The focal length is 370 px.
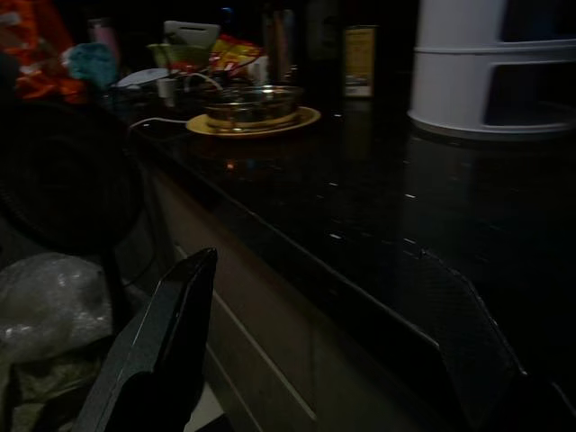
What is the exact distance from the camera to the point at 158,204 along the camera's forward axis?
0.745 meters

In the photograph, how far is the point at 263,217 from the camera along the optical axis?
0.293 meters

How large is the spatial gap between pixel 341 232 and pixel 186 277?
0.186m

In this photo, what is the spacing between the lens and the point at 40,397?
79.2 cm

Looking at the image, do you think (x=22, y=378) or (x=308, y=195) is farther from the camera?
(x=22, y=378)

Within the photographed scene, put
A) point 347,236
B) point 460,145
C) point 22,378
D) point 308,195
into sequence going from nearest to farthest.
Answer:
point 347,236 → point 308,195 → point 460,145 → point 22,378

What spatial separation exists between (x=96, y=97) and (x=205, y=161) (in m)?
0.853

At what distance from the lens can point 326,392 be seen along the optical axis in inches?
12.74

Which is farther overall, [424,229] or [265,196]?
[265,196]

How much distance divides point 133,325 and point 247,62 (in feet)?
3.314

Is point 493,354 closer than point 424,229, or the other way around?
point 493,354

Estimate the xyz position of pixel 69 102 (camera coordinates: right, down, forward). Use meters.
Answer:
(-0.657, -0.324, 1.109)

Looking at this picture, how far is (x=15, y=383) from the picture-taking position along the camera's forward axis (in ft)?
2.647

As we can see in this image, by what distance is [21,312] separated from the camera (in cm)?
84.3

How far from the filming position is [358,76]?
0.753 metres

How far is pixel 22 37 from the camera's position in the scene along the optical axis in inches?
41.89

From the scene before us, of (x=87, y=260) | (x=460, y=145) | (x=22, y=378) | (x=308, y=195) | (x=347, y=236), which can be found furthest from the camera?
(x=87, y=260)

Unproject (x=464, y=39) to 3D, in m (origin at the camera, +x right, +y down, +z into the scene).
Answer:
(0.214, -0.205, 0.443)

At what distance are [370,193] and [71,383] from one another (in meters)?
0.836

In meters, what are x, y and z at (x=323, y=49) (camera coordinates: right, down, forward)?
(0.072, -0.317, 0.730)

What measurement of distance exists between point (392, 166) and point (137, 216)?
23.35 inches

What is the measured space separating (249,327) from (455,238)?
0.288 meters

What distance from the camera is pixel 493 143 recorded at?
1.443 feet
